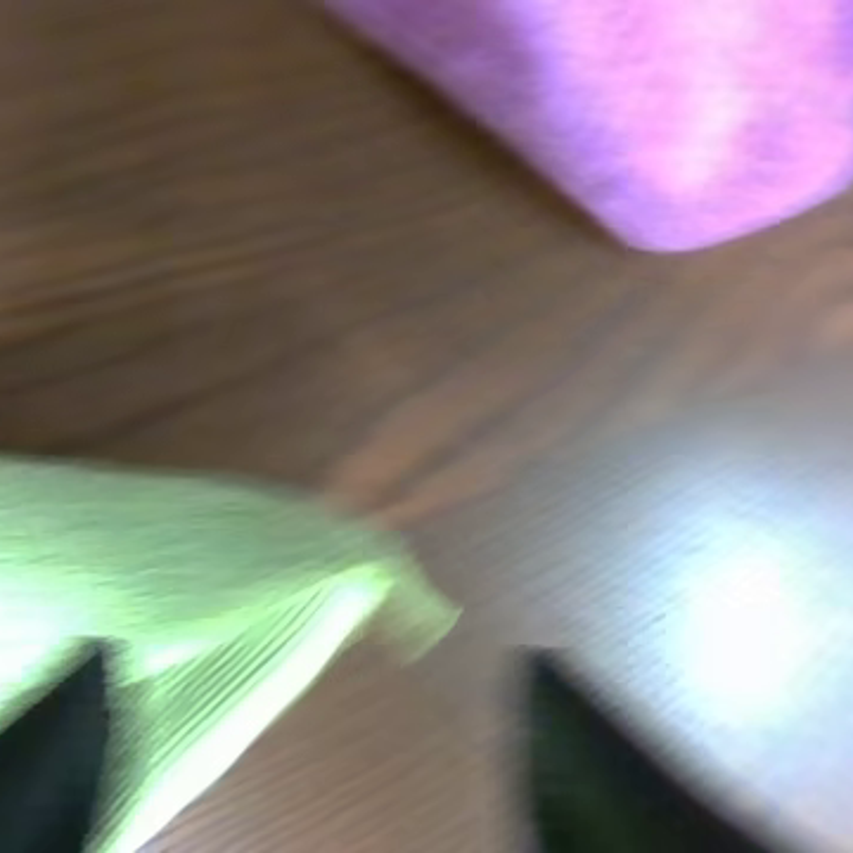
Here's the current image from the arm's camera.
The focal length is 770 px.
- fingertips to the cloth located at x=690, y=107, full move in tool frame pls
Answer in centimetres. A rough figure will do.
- 12 cm right, then 6 cm up, then 20 cm forward
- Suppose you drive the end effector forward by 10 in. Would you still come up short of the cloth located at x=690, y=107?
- Nope
